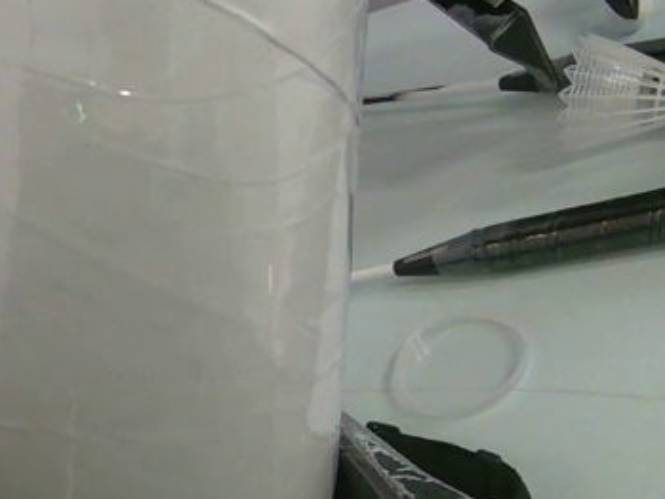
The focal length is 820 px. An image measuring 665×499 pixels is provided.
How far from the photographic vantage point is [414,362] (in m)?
0.435

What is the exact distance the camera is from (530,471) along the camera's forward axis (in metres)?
0.360

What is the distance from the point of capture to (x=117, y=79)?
77 millimetres

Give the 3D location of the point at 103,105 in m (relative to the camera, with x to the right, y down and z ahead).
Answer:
(-0.022, -0.014, 0.078)

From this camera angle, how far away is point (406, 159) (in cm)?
58.0

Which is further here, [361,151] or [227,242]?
[361,151]

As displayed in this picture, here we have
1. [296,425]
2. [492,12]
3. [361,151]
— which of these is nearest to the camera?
[296,425]

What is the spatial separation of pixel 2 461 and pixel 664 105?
455 millimetres

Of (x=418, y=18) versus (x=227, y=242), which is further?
(x=418, y=18)

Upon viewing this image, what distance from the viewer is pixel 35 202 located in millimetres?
80

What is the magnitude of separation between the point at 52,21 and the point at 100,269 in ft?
0.081

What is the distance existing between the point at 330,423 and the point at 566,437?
0.277 metres

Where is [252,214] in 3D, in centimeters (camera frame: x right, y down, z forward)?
(-0.9, -0.4, 8.8)

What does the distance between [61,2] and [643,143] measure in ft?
1.485

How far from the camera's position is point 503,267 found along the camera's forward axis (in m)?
0.453

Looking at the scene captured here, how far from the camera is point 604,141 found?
501mm

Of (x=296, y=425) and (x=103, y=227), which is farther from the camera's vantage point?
(x=296, y=425)

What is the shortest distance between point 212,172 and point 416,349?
365mm

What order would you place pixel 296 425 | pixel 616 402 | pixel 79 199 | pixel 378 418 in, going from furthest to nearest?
pixel 378 418
pixel 616 402
pixel 296 425
pixel 79 199

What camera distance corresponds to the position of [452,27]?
0.689 meters

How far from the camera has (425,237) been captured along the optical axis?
0.507 m

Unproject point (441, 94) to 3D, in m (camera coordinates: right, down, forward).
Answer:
(0.072, -0.108, 0.617)

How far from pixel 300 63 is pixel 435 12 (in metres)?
0.662
